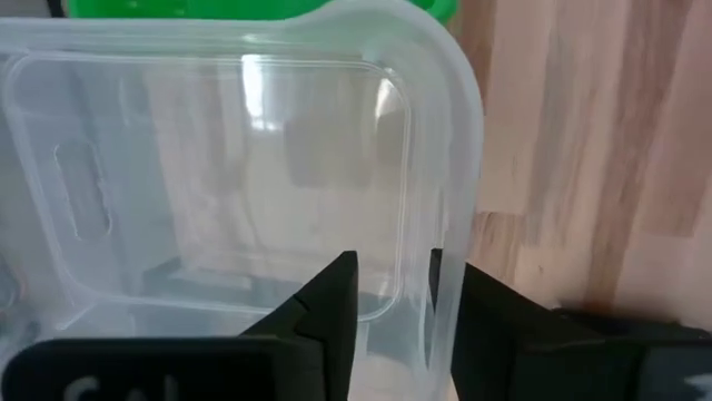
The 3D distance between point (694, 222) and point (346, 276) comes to three hundred fifty millimetres.
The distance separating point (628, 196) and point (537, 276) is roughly one hundred four millimetres.
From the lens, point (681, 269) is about three hundred nine millimetres away.
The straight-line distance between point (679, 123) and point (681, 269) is one hundred twenty-six millimetres.
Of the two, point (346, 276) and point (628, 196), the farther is point (628, 196).
